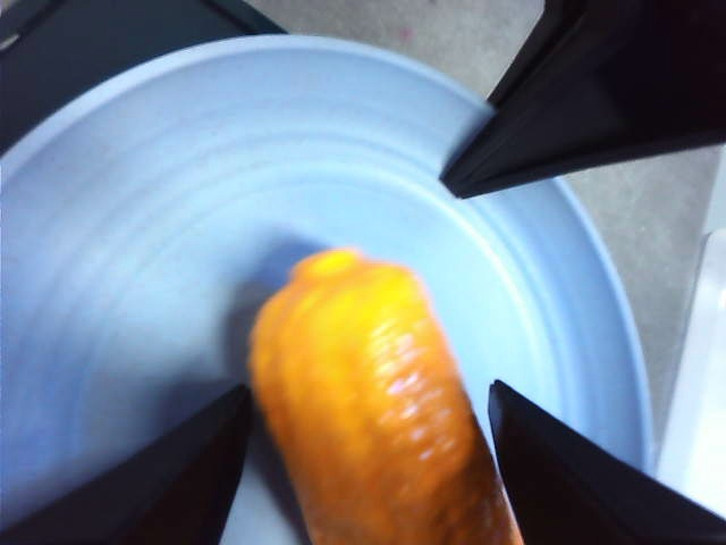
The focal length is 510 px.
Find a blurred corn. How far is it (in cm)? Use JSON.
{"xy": [364, 399], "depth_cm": 10.0}
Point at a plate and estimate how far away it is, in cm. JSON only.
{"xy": [136, 206], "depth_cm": 12.6}
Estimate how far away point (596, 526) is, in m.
0.075
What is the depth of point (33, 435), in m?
0.110
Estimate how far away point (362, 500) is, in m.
0.100
